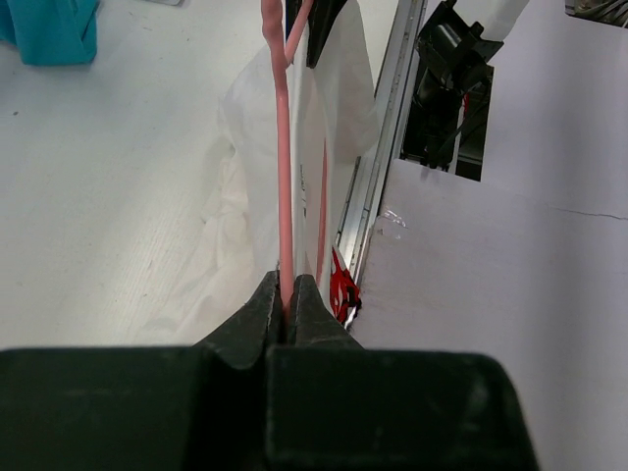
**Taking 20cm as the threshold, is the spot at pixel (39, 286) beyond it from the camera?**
Yes

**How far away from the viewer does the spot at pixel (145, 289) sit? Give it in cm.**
45.9cm

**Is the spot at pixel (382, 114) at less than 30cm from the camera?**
No

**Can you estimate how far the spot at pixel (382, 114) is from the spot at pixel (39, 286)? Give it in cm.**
50.0cm

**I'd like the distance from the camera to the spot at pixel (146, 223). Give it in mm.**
487mm

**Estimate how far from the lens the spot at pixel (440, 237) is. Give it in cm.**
49.2cm

